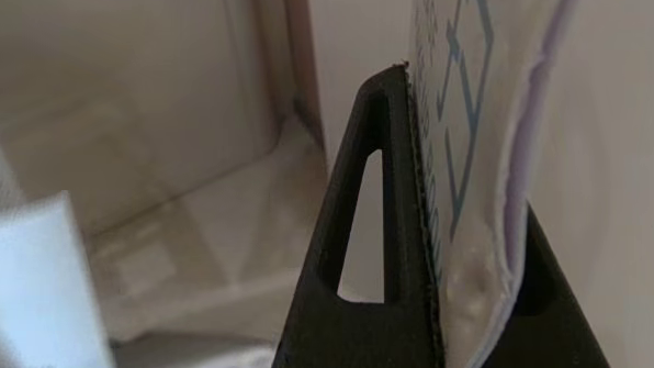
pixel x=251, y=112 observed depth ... 116.4 cm
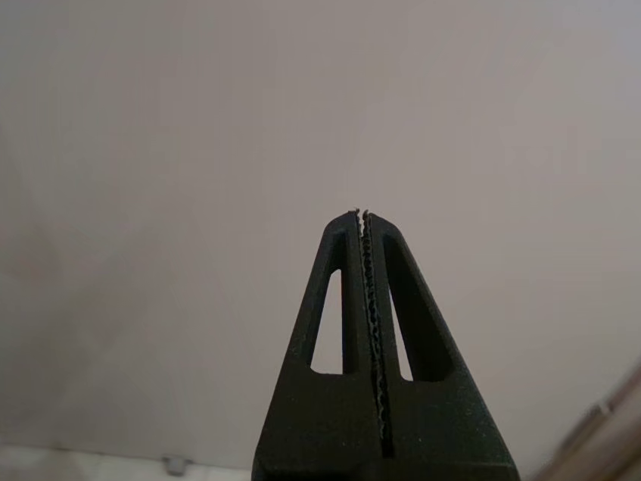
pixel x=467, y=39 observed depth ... 34.7 cm
